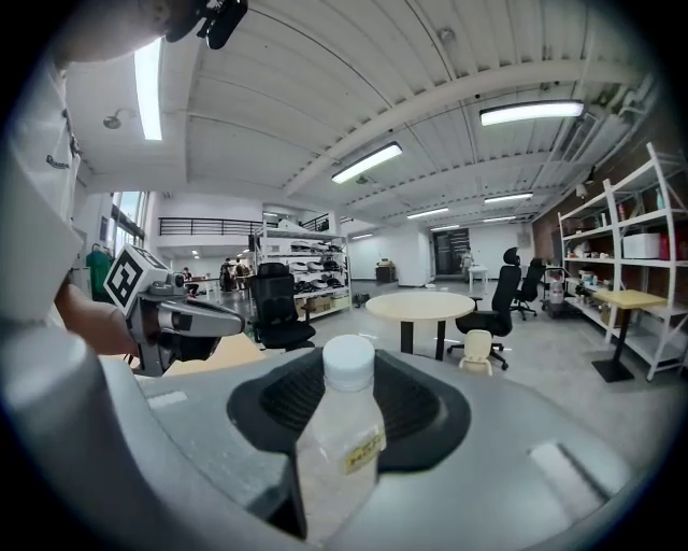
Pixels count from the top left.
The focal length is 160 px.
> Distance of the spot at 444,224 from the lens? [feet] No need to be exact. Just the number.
18
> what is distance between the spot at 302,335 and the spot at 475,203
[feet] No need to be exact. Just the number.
17
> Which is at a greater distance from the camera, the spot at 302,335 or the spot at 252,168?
spot at 252,168
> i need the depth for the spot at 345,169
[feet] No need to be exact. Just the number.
7
